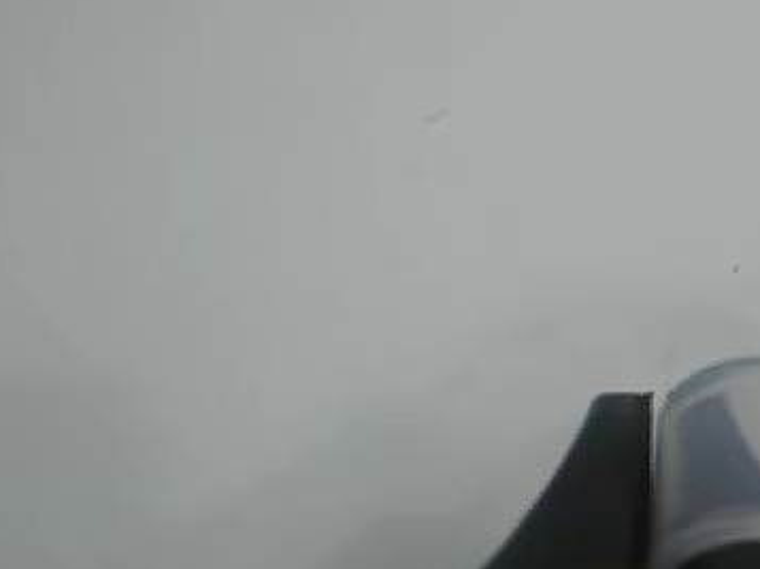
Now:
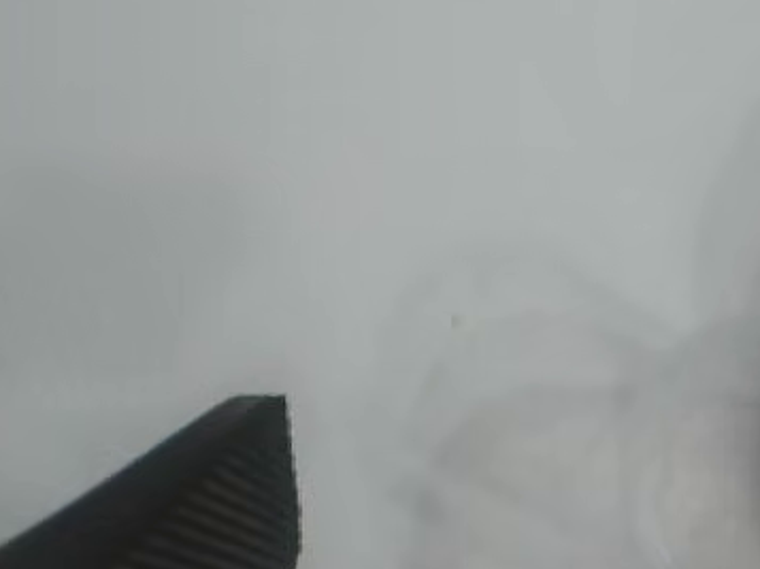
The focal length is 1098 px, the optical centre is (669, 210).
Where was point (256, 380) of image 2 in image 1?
[323, 478]
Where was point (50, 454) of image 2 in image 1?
[5, 563]
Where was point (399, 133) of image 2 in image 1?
[586, 182]
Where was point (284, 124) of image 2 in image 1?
[440, 172]
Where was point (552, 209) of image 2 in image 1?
out of view
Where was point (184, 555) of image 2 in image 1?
on the gripper
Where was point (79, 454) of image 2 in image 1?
[44, 566]
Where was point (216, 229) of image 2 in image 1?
[323, 283]
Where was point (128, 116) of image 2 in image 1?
[257, 163]
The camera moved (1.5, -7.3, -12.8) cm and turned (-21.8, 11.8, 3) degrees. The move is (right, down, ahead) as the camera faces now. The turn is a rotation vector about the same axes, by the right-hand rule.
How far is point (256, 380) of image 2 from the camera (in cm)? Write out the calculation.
Match in image 1: (323, 478)
Lens distortion: small
Corrected for the turn = (323, 478) rotated by (21.8, -11.8, -3) degrees = (68, 83)
Shift in y = 83 − 380 = -297 px
Pixels from centre = 83 − 210 = -127 px
Depth = (focal length × move down − pixels from centre × move ahead) / shift = (1098 × (-7.3) − (-127) × (-12.8)) / (-297) = (-8015.4 − 1625.6) / (-297) = -9641 / (-297) = 32.5 cm
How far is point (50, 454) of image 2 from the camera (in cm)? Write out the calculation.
Match in image 1: (5, 563)
Lens distortion: small
Corrected for the turn = (5, 563) rotated by (21.8, -11.8, -3) degrees = (-289, 197)
Shift in x = -289 − 50 = -339 px
Pixels from centre = -289 − 669 = -958 px
Depth = (focal length × move right − pixels from centre × move ahead) / shift = (1098 × 1.5 − (-958) × (-12.8)) / (-339) = (1647 − 12262.4) / (-339) = -10615.4 / (-339) = 31.3 cm
